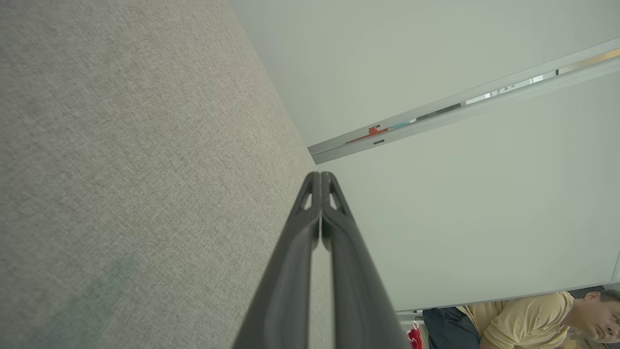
Measured from the camera, the spot at (x=568, y=228) is eighty-four centimetres away.
The depth of the spot at (x=511, y=116) is sixty-seven centimetres.
The spot at (x=158, y=261) has a depth from the camera of fifteen centimetres.
Looking through the camera, the spot at (x=252, y=38) is about sixty-five centimetres away.
The camera sees the spot at (x=485, y=29) at a depth of fifty-seven centimetres.
From the viewpoint of this photo, the spot at (x=511, y=307) is one hundred eight centimetres away.
